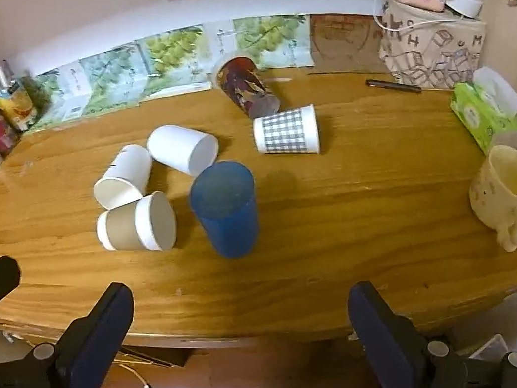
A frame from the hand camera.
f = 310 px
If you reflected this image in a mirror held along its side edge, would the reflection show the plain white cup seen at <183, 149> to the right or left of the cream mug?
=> right
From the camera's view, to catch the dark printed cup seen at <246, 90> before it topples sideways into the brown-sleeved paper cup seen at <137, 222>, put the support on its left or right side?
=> left
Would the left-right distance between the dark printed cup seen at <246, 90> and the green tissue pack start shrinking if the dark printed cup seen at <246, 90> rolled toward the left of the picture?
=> no
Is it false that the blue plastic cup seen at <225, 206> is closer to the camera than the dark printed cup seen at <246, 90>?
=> no
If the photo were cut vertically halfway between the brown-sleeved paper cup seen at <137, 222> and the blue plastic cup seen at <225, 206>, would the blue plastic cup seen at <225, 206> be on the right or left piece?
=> right
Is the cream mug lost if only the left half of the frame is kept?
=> yes
